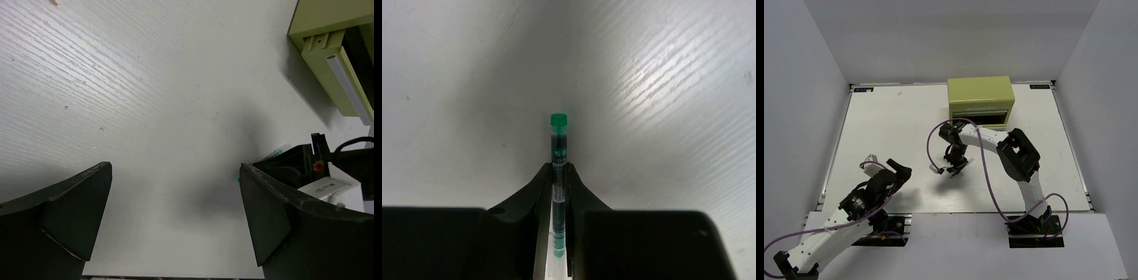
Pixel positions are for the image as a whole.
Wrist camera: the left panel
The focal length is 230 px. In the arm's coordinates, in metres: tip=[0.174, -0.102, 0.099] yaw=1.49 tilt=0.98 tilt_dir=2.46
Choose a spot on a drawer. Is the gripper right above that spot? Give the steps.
Drawer: pixel (350, 87)
Where the gripper would land: (116, 150)
Offset right in the image: about 0.360 m
Offset up in the image: about 0.075 m
Image right, in the arm's axes = (cos(yaw), sin(yaw)) = (cos(1.49), sin(1.49)) = (0.081, 0.997)
Image up, in the arm's axes = (-sin(yaw), cos(yaw)) = (-0.997, 0.081)
Move = offset right * image right + offset up * image up = 0.360 * (0.081, 0.997) + 0.075 * (-0.997, 0.081) = (-0.046, 0.365) m
Goal = tip + move = (0.174, -0.102) + (-0.046, 0.365) = (0.128, 0.263) m
Distance to move = sqrt((-0.046)^2 + 0.365^2) = 0.368 m
Lined up (within 0.02 m)? 0.368 >= 0.02, so no
